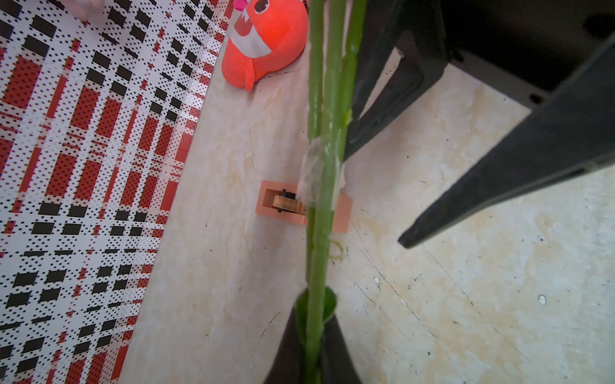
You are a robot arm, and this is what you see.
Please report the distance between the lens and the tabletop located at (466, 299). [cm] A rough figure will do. Its depth is about 21 centimeters.
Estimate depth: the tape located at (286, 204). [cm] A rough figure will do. About 26 centimeters.
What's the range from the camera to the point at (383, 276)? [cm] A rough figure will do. About 25 centimeters.
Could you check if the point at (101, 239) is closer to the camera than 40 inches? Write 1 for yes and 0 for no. 1
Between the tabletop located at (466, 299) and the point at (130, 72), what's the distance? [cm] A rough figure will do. My estimate is 63 centimeters.
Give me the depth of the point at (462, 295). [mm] Its depth is about 213 millimeters.
